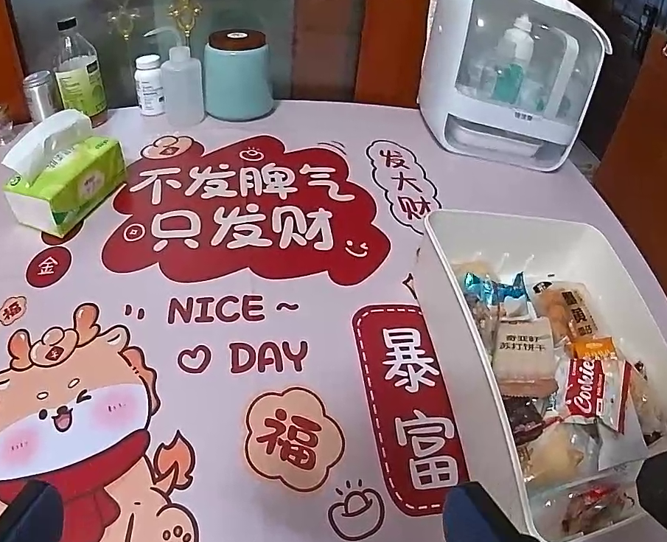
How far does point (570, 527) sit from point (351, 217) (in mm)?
406

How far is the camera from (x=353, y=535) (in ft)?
0.964

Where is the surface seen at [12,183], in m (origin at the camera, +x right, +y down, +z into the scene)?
(-0.368, -0.123, 0.433)

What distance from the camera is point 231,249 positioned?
480 millimetres

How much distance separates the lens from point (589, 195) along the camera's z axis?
0.718m

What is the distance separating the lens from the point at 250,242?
0.492 m

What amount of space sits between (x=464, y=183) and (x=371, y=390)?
386 mm

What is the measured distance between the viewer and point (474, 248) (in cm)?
47.1

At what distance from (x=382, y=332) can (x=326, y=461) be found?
0.468 ft

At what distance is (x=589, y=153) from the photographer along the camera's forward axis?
2.647m

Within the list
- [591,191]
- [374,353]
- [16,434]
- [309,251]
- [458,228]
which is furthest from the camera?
[591,191]

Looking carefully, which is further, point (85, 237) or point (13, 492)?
point (85, 237)

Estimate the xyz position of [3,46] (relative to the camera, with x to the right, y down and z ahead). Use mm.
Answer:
(-529, -430, 563)

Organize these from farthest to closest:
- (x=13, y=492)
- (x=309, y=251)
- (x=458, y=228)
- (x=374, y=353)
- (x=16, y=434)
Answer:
1. (x=309, y=251)
2. (x=458, y=228)
3. (x=374, y=353)
4. (x=16, y=434)
5. (x=13, y=492)

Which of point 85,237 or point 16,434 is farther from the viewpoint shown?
point 85,237

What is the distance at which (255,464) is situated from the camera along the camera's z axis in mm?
321

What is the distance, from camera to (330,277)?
470 mm

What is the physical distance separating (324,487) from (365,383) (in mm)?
103

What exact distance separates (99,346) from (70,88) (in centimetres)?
46.3

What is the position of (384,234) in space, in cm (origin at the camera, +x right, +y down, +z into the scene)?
(6.0, -4.3, 53.1)

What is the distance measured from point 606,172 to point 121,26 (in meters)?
2.284

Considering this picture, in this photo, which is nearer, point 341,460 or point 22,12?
point 341,460

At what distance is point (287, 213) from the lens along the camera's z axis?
0.536 m
